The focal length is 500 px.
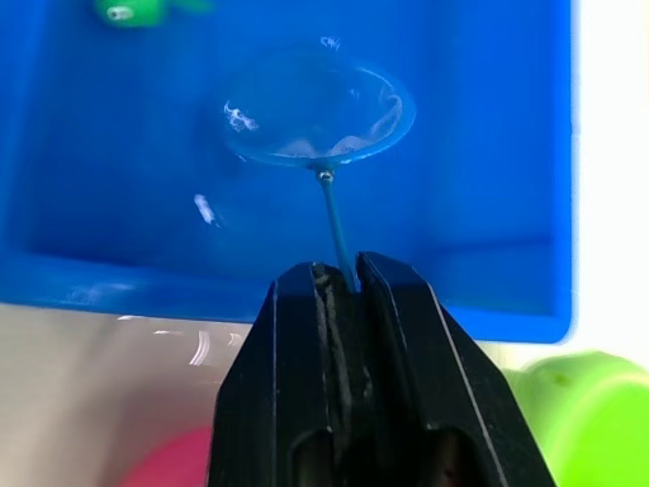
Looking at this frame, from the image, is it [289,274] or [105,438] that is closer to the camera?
[289,274]

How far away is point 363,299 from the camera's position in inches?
3.05

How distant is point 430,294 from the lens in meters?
0.073

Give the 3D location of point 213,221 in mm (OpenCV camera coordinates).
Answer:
(-42, -8, 186)

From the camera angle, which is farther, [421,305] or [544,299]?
[544,299]

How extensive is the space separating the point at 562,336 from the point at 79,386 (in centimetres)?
17.7

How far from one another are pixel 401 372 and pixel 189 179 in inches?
5.57

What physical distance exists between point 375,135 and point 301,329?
12.6cm

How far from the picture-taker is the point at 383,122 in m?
0.184

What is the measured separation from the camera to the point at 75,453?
0.565ft

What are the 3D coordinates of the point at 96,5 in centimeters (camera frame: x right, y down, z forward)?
(-7.7, -8.0, 16.4)

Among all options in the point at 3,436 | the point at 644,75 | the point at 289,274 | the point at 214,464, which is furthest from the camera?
the point at 644,75

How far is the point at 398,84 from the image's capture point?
0.200 metres

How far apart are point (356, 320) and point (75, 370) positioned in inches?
5.64

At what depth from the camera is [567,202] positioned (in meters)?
0.194

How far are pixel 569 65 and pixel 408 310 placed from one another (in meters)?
0.176

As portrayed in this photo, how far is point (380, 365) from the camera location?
0.066 meters

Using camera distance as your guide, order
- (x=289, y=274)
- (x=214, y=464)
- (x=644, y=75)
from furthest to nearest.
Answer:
(x=644, y=75) → (x=289, y=274) → (x=214, y=464)

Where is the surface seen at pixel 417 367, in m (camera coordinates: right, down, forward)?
(0.011, 0.015, 0.061)

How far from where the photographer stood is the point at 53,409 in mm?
171

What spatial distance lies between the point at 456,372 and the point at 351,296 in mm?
21

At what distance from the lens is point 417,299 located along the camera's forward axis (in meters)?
0.071

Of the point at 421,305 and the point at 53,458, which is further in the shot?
the point at 53,458
